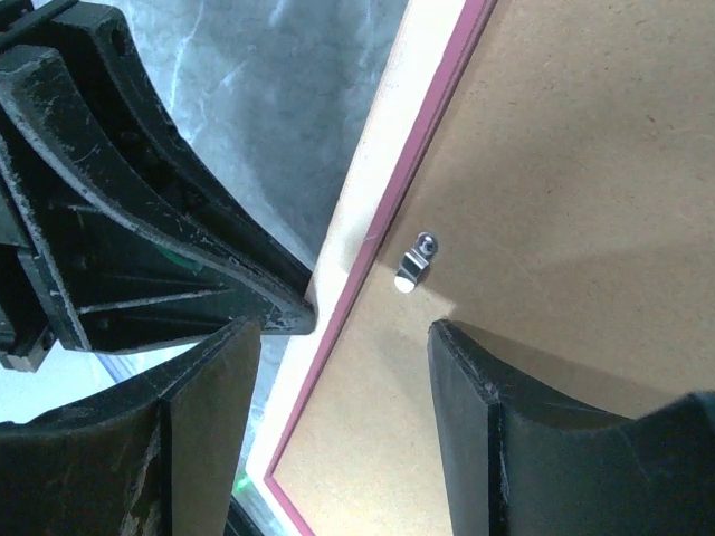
So which is further, point <218, 101> or point <148, 322>?
point <218, 101>
Which has the larger depth value, point <35, 364> or point <646, 248>?
point <35, 364>
How far is point <646, 248> from point <148, 322>?
~16.2 cm
hey which is further back, point <266, 352> or point <133, 278>
point <266, 352>
Distance between point <266, 352> and point <133, 278> please
~11.3 cm
Now find how far point <35, 364> is from point <486, 202>.
~15.2 cm
Please report the distance between the lens and point <486, 202>.
~13.0 cm
